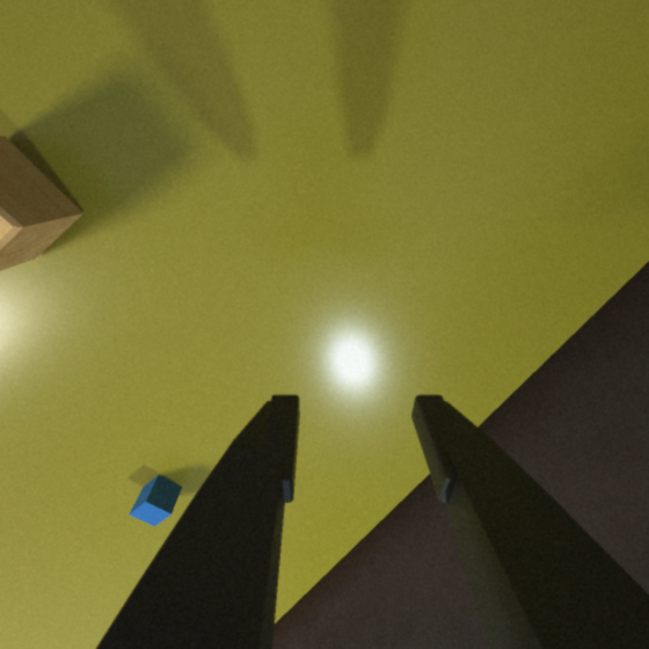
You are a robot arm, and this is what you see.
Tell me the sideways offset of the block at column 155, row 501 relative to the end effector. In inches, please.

4.3 inches left, approximately.

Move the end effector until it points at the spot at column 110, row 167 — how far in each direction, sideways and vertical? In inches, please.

3.5 inches left and 2.1 inches up in the gripper's own frame.

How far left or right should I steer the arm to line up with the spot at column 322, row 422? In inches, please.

About 0.3 inches left, I think.

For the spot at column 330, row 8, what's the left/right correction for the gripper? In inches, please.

Roughly 0.2 inches left for the spot at column 330, row 8.

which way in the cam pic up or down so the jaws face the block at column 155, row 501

It's down.

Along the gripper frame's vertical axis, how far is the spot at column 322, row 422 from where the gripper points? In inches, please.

Jog 3.2 inches down.

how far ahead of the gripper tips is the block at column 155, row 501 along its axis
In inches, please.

Estimated 1.9 inches.

